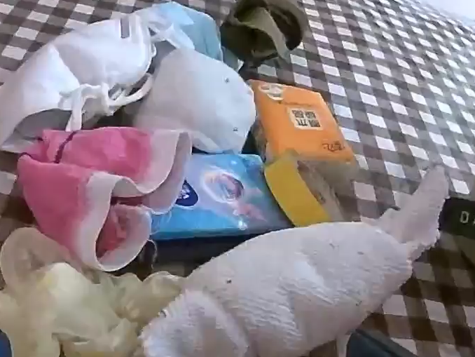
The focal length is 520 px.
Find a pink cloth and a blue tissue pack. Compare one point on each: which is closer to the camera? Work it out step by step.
Pink cloth: pixel (94, 188), depth ≈ 17.2 cm
Blue tissue pack: pixel (226, 198), depth ≈ 22.4 cm
Comparison: 17.2 < 22.4
Answer: pink cloth
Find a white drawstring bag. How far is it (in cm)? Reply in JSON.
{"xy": [90, 71], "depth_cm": 23.7}
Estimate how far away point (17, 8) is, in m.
0.329
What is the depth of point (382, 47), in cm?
43.1
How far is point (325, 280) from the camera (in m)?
0.177
